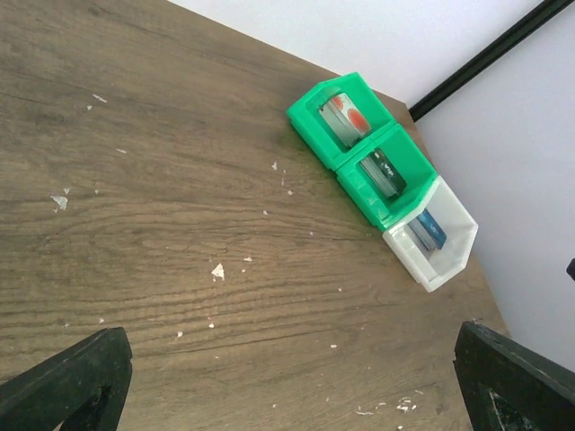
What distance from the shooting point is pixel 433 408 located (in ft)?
1.563

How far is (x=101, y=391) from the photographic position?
0.269 feet

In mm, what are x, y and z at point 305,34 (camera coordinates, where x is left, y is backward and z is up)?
(-26, -663, 349)

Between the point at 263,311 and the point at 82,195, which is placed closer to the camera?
the point at 82,195

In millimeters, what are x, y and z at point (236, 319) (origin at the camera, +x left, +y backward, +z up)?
(57, -367, -105)

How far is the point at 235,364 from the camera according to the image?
1.132ft

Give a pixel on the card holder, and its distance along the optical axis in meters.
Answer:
[427,232], 0.636 meters

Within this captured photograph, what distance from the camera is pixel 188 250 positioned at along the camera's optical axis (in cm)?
37.0

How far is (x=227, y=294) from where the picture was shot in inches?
14.71

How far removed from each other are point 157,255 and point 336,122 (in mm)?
410

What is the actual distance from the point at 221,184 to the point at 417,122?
2.339ft

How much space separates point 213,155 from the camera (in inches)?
17.77

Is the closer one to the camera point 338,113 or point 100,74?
point 100,74

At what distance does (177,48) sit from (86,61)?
139mm

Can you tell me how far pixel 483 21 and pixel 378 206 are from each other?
514 millimetres

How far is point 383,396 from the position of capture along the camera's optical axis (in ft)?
1.427

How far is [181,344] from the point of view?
0.323 metres

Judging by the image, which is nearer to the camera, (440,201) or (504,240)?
(440,201)
